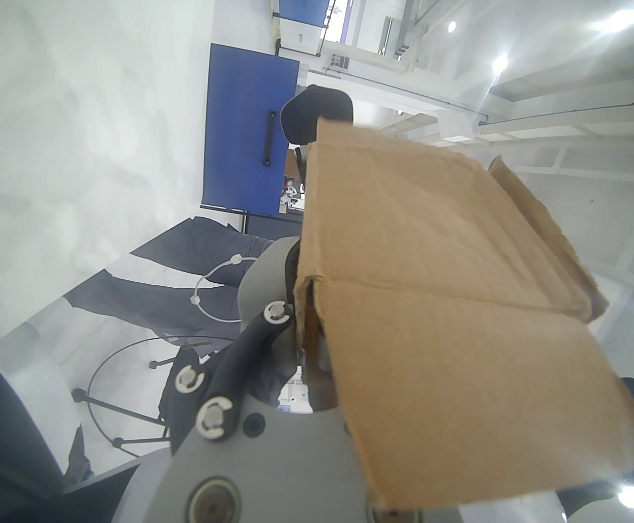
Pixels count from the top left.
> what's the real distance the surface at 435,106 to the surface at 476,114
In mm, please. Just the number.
935
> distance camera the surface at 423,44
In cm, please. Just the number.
526
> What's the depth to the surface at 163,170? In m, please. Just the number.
0.37
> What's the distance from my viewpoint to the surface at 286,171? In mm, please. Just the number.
796
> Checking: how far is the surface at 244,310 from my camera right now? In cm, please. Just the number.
11
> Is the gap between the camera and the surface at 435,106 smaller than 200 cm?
no
